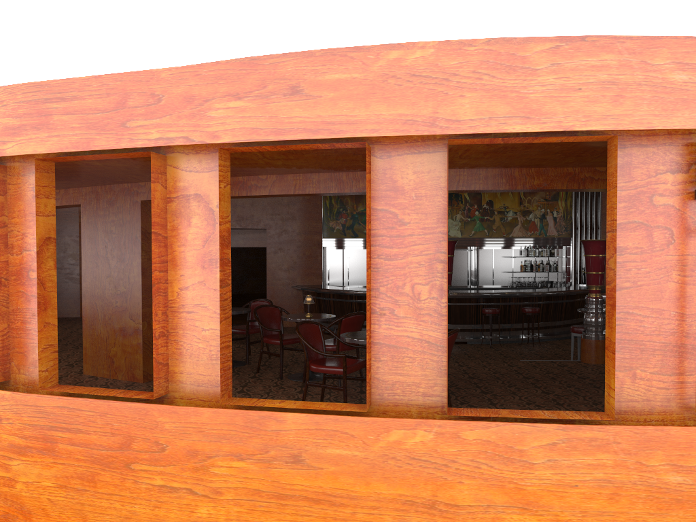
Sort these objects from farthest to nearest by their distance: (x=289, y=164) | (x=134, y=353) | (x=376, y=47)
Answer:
(x=134, y=353) > (x=376, y=47) > (x=289, y=164)

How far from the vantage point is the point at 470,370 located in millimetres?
7449

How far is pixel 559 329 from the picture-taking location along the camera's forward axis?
13040 mm

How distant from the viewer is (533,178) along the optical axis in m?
5.62

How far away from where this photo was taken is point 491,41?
5.70 m

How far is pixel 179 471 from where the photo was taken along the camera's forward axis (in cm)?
341

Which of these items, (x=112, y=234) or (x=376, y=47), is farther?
(x=112, y=234)

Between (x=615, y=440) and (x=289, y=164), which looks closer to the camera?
(x=615, y=440)

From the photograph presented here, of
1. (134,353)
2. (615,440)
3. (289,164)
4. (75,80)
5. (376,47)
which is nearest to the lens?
(615,440)

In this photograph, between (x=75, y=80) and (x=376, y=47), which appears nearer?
(x=75, y=80)

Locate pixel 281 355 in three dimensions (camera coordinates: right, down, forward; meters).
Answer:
(-0.77, 0.99, 6.97)

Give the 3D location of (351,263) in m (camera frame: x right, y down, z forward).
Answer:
(0.08, -0.15, 15.47)

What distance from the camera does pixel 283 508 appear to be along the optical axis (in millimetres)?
3280

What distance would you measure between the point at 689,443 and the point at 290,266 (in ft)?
40.9

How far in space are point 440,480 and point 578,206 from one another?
43.3ft

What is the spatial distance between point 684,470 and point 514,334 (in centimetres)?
971

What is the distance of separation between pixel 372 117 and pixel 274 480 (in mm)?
2012

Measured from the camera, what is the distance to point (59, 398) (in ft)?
11.9

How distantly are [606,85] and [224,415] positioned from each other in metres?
2.62

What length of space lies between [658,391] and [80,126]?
3.56 meters

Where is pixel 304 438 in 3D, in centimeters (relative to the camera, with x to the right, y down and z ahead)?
(-24, 91, 324)

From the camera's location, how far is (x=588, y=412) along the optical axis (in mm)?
3197

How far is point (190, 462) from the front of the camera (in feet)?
11.1
